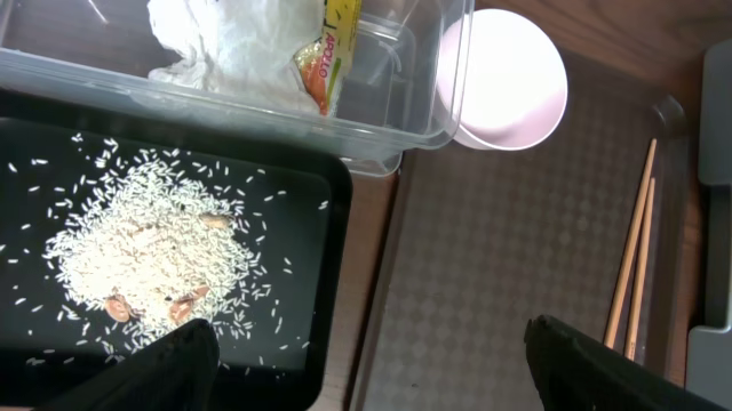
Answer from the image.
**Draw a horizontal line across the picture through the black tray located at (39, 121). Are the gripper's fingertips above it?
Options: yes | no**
no

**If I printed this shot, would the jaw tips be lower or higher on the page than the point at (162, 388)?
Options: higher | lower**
higher

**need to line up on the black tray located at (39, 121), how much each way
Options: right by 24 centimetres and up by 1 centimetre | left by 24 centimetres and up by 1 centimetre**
left by 24 centimetres and up by 1 centimetre

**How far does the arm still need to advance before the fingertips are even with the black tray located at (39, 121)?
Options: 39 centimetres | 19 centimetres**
19 centimetres

